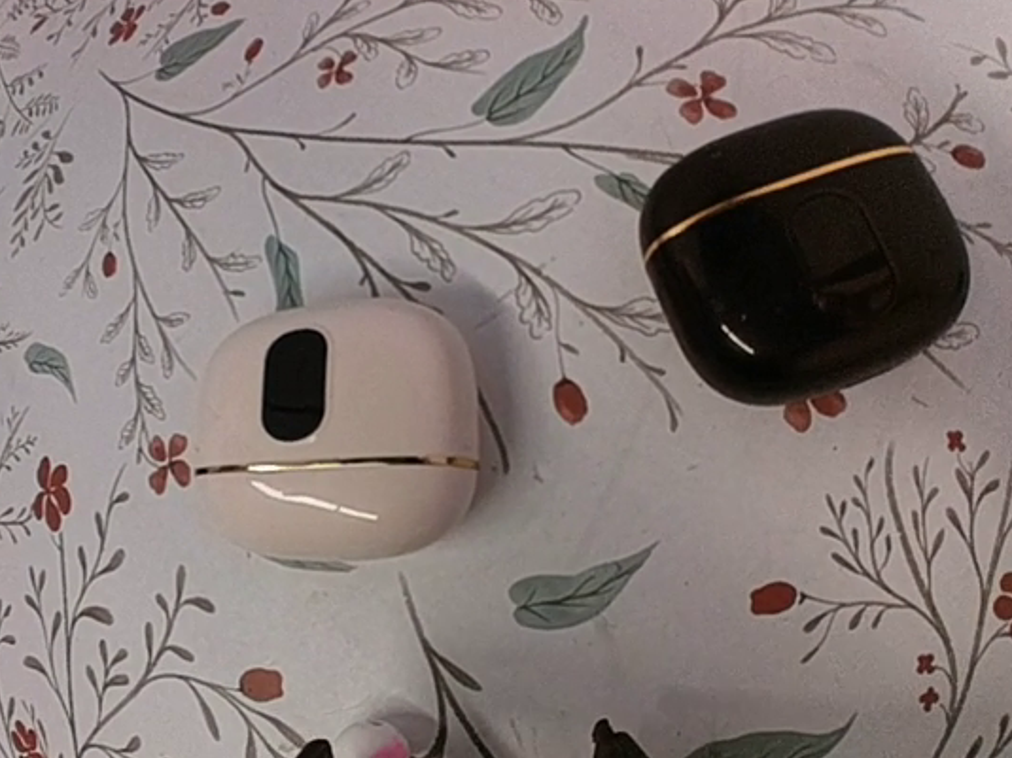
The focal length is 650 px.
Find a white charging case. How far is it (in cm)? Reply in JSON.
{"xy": [335, 439], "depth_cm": 9.9}
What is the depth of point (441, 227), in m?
0.125
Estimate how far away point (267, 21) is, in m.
0.152
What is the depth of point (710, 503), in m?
0.103
